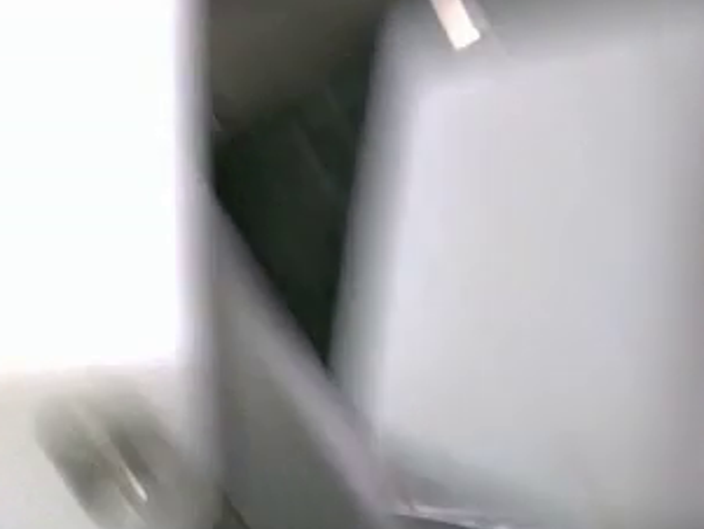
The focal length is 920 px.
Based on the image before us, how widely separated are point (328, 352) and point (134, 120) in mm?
19

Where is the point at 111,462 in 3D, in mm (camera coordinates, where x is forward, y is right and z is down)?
(53, -14, 12)

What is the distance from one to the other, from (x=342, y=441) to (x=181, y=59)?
24 mm

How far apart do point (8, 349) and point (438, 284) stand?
24mm

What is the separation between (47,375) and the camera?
5.0cm

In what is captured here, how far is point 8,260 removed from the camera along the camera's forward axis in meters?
0.048

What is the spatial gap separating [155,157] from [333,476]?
0.073ft

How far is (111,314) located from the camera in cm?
4.9

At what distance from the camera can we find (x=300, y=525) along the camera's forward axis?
57 millimetres

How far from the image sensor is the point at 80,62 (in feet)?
0.152

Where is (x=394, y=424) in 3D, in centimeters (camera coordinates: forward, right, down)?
(5.5, 0.3, 1.0)

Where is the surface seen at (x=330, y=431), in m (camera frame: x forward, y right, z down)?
(0.055, -0.001, 0.010)

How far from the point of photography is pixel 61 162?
1.84 inches

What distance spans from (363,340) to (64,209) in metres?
0.019

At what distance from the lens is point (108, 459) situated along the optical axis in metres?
0.053

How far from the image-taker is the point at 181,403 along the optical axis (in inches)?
2.01

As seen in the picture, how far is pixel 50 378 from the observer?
0.050 metres
